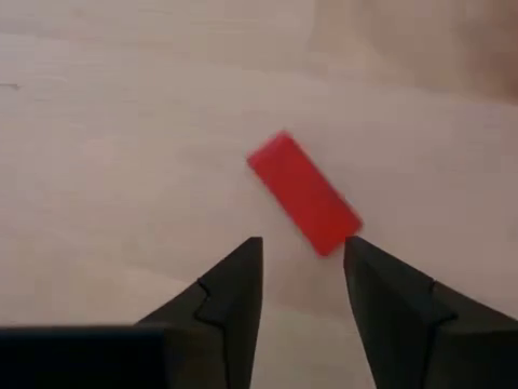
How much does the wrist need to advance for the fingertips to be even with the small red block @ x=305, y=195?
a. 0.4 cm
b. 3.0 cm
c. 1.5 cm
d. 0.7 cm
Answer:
b
